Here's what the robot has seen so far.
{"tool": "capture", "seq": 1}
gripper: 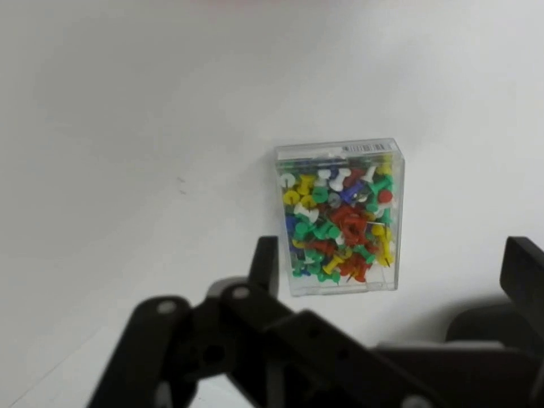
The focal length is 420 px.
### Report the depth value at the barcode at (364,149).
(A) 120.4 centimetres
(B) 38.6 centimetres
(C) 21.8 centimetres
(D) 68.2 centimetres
(C) 21.8 centimetres

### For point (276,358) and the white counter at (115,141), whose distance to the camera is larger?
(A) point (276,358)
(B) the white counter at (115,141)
(B) the white counter at (115,141)

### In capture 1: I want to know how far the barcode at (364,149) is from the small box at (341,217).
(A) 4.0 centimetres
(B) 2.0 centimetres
(A) 4.0 centimetres

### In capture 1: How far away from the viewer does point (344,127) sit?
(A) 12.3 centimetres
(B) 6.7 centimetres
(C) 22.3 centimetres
(C) 22.3 centimetres

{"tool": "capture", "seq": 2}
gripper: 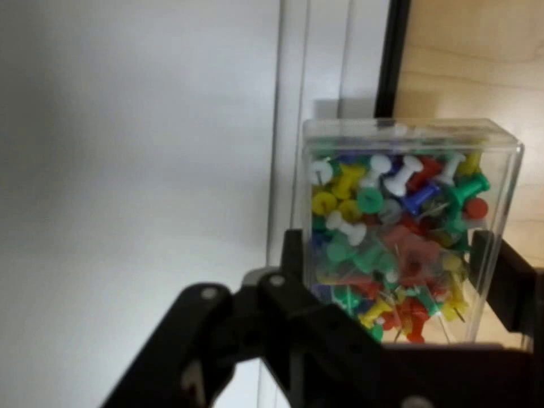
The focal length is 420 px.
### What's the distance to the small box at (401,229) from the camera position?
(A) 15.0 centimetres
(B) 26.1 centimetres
(A) 15.0 centimetres

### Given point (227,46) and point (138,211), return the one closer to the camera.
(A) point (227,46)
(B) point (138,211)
(A) point (227,46)

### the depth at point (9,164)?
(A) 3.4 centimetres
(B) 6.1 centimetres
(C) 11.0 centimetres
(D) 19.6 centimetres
(D) 19.6 centimetres

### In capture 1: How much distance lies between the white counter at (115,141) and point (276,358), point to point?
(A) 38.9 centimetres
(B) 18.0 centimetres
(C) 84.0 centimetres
(B) 18.0 centimetres

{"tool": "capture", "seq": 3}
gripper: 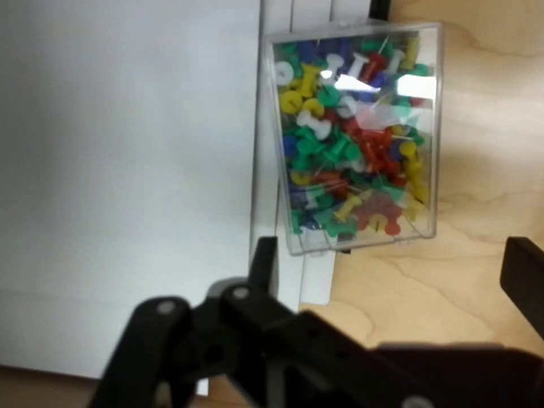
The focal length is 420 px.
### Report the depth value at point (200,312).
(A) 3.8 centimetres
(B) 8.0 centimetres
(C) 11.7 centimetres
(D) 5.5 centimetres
(C) 11.7 centimetres

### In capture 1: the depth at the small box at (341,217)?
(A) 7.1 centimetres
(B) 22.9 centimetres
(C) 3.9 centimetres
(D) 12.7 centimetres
(B) 22.9 centimetres

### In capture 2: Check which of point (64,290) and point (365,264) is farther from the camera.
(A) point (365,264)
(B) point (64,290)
(B) point (64,290)

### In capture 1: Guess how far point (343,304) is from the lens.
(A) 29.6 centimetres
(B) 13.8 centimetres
(A) 29.6 centimetres

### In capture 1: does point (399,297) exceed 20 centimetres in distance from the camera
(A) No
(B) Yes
(B) Yes

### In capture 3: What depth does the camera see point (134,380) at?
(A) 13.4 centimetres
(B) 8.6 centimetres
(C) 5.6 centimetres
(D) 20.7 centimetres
(B) 8.6 centimetres

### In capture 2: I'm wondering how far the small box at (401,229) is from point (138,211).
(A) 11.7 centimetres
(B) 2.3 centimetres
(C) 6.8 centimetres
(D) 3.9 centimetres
(A) 11.7 centimetres

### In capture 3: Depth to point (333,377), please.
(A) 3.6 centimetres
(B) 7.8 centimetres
(B) 7.8 centimetres

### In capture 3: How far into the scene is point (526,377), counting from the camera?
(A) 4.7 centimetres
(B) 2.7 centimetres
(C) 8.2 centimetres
(C) 8.2 centimetres

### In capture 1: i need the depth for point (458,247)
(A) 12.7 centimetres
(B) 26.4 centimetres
(B) 26.4 centimetres

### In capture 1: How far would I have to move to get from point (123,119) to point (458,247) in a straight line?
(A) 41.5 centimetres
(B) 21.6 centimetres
(B) 21.6 centimetres

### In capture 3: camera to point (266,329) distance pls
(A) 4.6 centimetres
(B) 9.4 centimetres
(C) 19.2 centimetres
(B) 9.4 centimetres

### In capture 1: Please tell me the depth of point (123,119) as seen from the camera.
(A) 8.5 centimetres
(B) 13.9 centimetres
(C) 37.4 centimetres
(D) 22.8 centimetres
(D) 22.8 centimetres

